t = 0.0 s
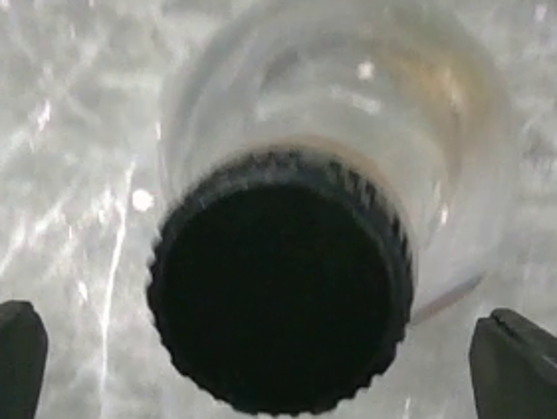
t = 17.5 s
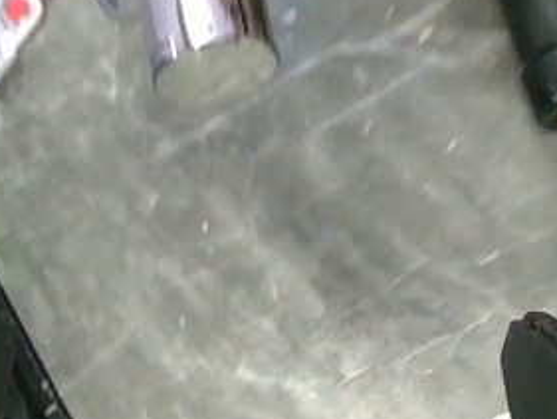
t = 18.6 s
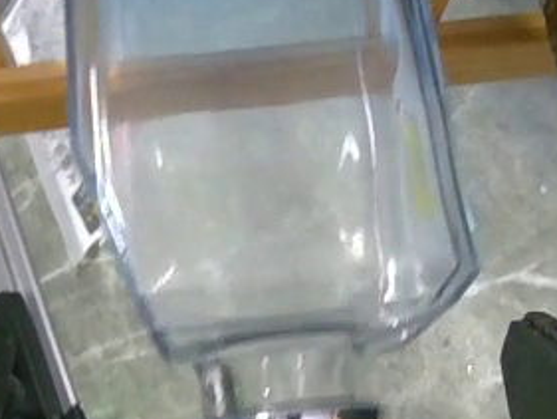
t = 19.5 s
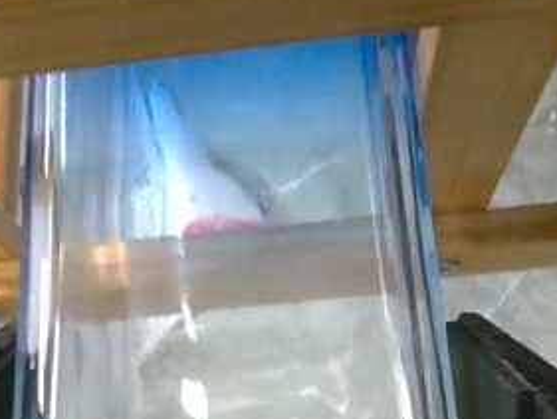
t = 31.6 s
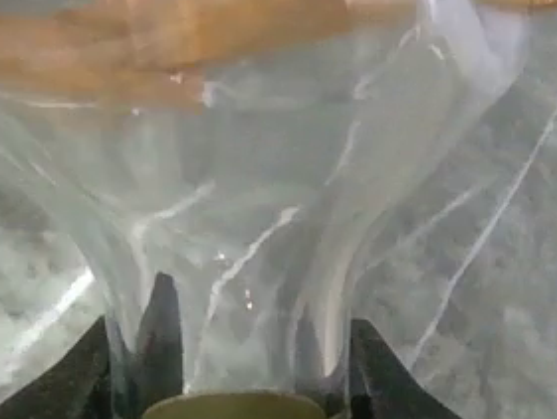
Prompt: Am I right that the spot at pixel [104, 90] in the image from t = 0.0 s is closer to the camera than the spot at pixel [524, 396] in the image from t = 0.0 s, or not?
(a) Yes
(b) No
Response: b

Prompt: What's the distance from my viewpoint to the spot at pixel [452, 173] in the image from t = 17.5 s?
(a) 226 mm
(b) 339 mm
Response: b

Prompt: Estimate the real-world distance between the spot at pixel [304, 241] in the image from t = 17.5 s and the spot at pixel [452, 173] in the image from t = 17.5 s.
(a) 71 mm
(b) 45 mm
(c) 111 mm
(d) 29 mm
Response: a

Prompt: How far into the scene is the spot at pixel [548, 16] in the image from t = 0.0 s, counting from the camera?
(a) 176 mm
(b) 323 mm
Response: b

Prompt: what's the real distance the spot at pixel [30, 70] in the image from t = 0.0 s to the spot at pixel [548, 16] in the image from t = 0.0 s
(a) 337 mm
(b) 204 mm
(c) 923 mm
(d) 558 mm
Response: b

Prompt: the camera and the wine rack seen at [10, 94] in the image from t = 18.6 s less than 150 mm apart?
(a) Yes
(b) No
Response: b

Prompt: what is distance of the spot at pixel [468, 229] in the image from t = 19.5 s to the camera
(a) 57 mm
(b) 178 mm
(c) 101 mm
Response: b

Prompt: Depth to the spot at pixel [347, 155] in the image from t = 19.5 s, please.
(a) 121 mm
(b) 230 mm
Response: a

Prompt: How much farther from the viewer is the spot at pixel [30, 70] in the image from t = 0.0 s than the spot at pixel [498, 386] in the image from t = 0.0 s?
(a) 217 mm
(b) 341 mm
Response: a

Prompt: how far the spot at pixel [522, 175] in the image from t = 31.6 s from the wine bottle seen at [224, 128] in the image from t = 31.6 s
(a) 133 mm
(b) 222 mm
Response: b

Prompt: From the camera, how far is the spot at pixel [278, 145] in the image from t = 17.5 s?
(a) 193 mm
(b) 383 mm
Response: b

